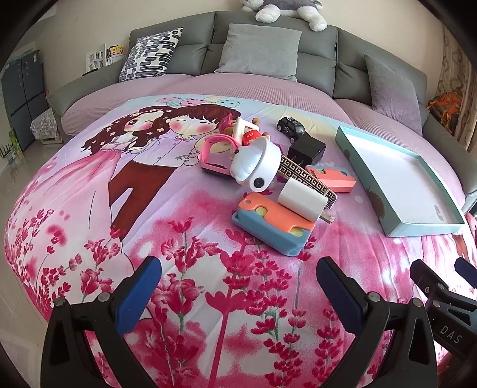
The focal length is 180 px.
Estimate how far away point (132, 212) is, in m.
0.171
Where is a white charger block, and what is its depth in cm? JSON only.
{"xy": [301, 198], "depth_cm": 15.6}
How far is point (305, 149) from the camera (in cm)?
23.3
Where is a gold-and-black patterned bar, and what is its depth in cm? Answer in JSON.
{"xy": [307, 176], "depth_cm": 18.6}
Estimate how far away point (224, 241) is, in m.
0.157
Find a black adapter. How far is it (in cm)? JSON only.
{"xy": [307, 149], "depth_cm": 23.4}
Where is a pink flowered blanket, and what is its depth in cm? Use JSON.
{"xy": [178, 238], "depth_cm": 15.5}
